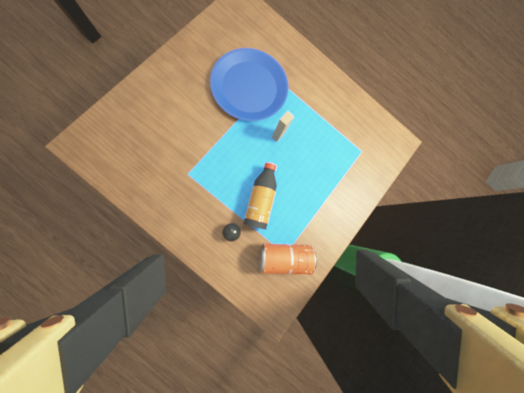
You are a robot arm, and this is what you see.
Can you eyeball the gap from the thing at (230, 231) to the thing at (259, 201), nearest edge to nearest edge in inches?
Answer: 0.4
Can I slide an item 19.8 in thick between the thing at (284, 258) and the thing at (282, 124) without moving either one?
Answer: nope
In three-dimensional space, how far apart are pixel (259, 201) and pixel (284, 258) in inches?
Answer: 5.4
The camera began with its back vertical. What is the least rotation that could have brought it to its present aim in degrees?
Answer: 80
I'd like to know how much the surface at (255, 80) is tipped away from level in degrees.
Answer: 0
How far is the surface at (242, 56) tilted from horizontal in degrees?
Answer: 26
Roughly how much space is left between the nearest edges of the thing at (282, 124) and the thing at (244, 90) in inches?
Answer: 1.4
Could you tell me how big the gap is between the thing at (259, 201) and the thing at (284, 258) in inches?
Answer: 1.2
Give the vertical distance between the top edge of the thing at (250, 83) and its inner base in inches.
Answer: 0.5
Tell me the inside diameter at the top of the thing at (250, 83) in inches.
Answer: 7.6
